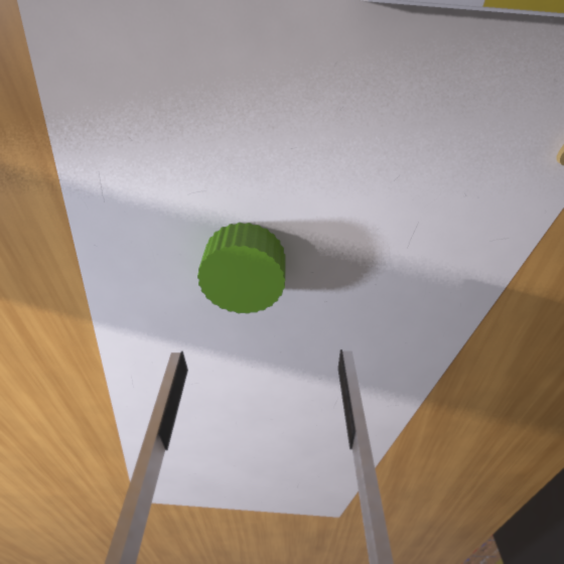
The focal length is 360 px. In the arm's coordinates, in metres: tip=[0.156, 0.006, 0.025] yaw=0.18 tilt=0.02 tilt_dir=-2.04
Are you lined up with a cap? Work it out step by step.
Cap: pixel (243, 268)
Spot straight below the gripper: (268, 273)
Error right in the picture ≈ -0.013 m
Error up in the picture ≈ 0.003 m
Picture right, in the arm's axes = (cos(yaw), sin(yaw)) = (cos(0.18), sin(0.18)) = (0.984, 0.179)
Picture up, in the arm's axes = (-sin(yaw), cos(yaw)) = (-0.179, 0.984)
Move = error right × picture right + error up × picture up = -0.013 × (0.984, 0.179) + 0.003 × (-0.179, 0.984) = (-0.013, 0.001) m
Goal = tip + move = (0.156, 0.006) + (-0.013, 0.001) = (0.143, 0.007) m
Distance to move = √((-0.013)² + 0.001²) = 0.013 m
Lined up (within 0.02 m)? 0.013 < 0.02, so yes
